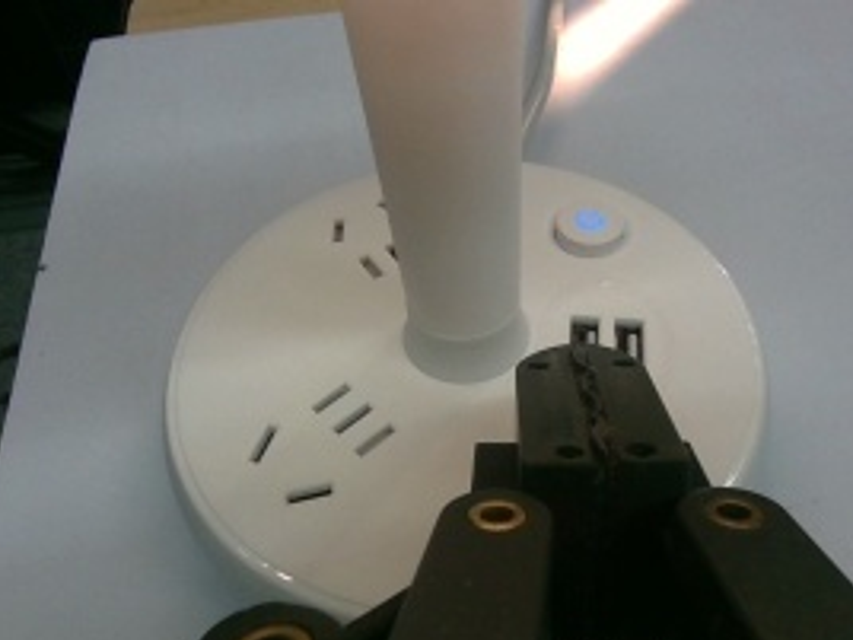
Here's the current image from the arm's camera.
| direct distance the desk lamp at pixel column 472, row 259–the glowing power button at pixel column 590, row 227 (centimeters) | 5 |
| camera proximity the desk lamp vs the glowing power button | desk lamp |
